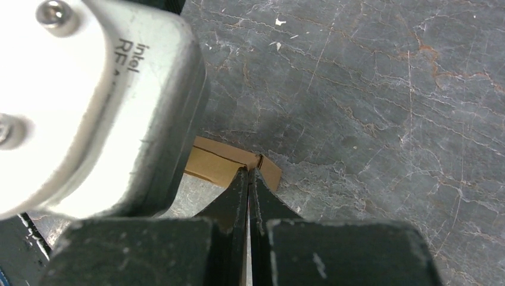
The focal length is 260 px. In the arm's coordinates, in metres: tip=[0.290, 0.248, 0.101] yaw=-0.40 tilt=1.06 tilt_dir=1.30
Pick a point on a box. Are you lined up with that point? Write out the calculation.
Box: pixel (216, 159)
Spot straight below the gripper: (248, 172)
Error right in the image ≈ -0.018 m
Error up in the image ≈ 0.007 m
Image right, in the arm's axes = (cos(yaw), sin(yaw)) = (cos(-0.40), sin(-0.40)) = (0.921, -0.389)
Image up, in the arm's axes = (-sin(yaw), cos(yaw)) = (0.389, 0.921)
Move = error right * image right + error up * image up = -0.018 * (0.921, -0.389) + 0.007 * (0.389, 0.921) = (-0.014, 0.013) m
New position = tip + move = (0.290, 0.248) + (-0.014, 0.013) = (0.276, 0.261) m
Length of the move = sqrt((-0.014)^2 + 0.013^2) = 0.019 m
Lined up (within 0.02 m)? 0.019 < 0.02, so yes
